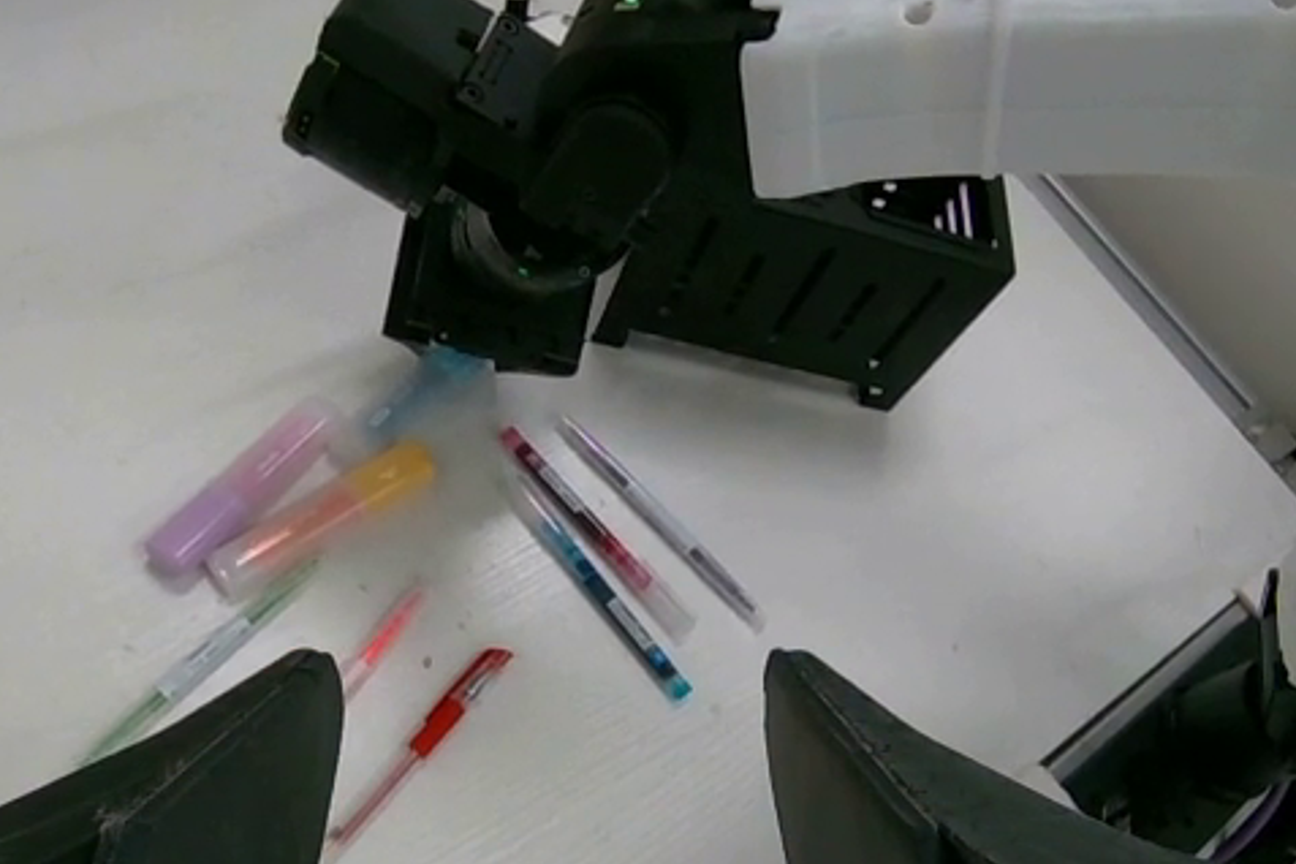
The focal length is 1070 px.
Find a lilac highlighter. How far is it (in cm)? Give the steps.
Pixel: (254, 482)
Opposite edges: (155, 571), (335, 410)
Apparent size = √((335 − 155)² + (571 − 410)²) = 241 px
Physical size ≈ 11.8 cm
Depth = focal length × physical size / apparent size = 1070 × 11.8 / 241 = 52.4 cm
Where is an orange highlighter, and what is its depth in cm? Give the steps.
Pixel: (292, 536)
Opposite edges: (215, 580), (431, 454)
Apparent size = √((431 − 215)² + (580 − 454)²) = 250 px
Physical size ≈ 11.9 cm
Depth = focal length × physical size / apparent size = 1070 × 11.9 / 250 = 50.9 cm
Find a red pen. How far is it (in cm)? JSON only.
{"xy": [495, 658], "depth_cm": 50.1}
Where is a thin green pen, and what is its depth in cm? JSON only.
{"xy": [218, 648], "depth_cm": 47.3}
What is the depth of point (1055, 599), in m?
0.612
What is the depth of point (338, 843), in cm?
45.2
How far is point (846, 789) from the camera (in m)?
0.103
